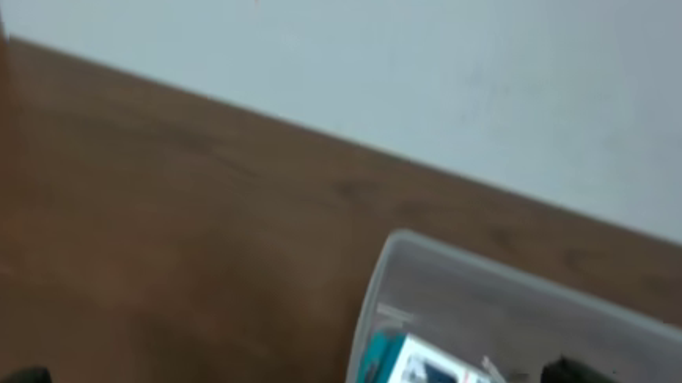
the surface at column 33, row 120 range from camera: 58.1 cm
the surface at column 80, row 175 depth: 53.6 cm
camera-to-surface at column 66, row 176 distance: 53.1 cm
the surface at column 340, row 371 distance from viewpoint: 44.4 cm
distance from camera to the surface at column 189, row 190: 56.0 cm
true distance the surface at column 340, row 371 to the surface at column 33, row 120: 45.5 cm
